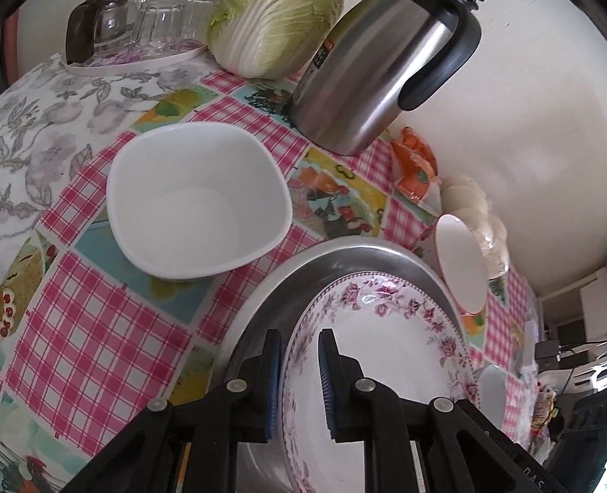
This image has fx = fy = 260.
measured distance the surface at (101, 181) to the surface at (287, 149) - 19 centimeters
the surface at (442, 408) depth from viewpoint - 6 centimeters
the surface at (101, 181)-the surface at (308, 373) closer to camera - the surface at (308, 373)
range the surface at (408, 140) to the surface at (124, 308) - 40 centimeters
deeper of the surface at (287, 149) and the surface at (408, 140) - the surface at (408, 140)
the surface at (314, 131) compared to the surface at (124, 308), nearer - the surface at (124, 308)
